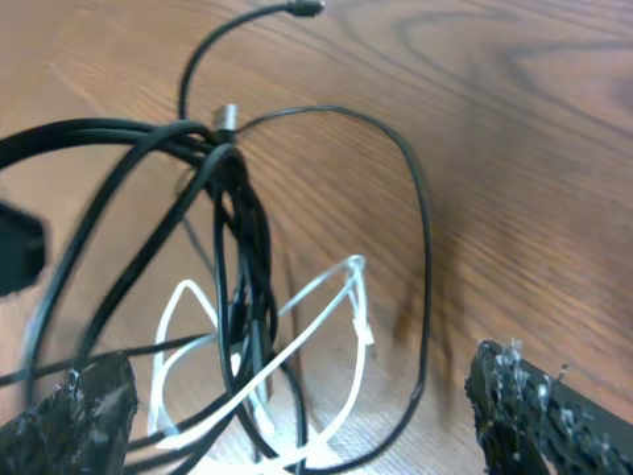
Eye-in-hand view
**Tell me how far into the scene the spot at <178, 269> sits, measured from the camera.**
Approx. 42.1 centimeters.

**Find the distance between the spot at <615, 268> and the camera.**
Approx. 28.1 centimeters.

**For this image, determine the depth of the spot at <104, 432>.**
Approx. 8.0 centimeters.

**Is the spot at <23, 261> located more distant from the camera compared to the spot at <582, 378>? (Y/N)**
N.

